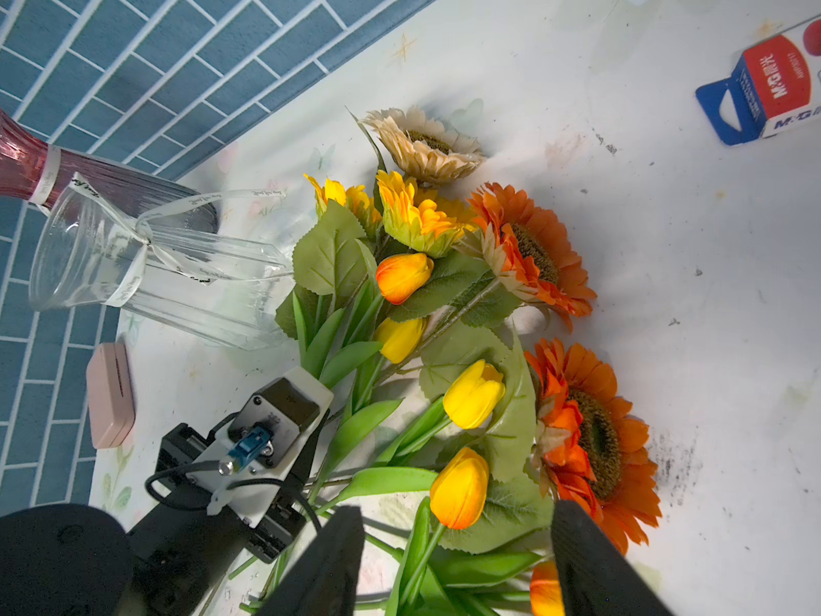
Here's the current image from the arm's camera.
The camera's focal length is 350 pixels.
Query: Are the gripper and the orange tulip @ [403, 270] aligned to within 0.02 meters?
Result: No
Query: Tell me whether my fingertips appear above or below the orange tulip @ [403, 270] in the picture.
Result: Below
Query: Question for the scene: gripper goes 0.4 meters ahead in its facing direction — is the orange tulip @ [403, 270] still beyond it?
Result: No
